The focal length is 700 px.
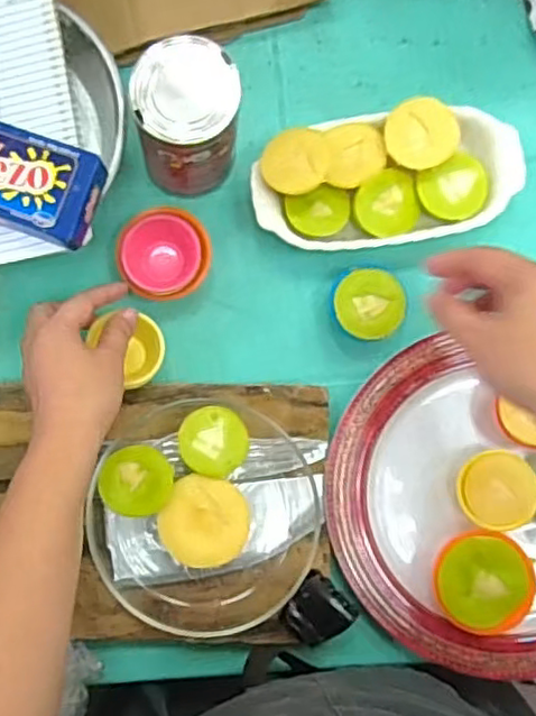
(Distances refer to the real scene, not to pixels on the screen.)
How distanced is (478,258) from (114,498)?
0.913 ft

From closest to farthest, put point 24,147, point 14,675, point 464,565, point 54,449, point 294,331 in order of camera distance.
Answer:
point 14,675 → point 54,449 → point 24,147 → point 464,565 → point 294,331

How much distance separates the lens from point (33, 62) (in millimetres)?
481

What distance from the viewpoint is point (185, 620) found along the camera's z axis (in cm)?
49.9

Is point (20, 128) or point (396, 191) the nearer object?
point (20, 128)

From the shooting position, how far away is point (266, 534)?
508 mm

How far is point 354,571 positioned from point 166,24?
450mm

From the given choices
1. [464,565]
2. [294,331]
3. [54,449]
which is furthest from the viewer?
[294,331]

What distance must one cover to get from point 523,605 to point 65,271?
416 mm

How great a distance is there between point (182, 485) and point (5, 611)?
157 millimetres

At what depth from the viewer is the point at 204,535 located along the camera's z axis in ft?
1.563

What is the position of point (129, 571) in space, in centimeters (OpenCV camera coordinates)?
(-10.0, 15.5, 49.1)

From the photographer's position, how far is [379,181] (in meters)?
0.543

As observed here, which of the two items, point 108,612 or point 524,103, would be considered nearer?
point 108,612

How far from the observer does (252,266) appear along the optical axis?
565 mm

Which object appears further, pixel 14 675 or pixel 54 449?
pixel 54 449

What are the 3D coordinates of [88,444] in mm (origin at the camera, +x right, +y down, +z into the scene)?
(-109, 53, 411)

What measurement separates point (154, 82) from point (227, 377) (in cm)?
22.0

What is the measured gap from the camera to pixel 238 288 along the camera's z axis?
564 mm

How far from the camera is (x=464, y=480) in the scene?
0.518m

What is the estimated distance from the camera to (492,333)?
41.3cm

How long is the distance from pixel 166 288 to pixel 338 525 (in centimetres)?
21.8

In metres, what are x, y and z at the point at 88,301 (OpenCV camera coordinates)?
(-0.124, -0.038, 0.472)
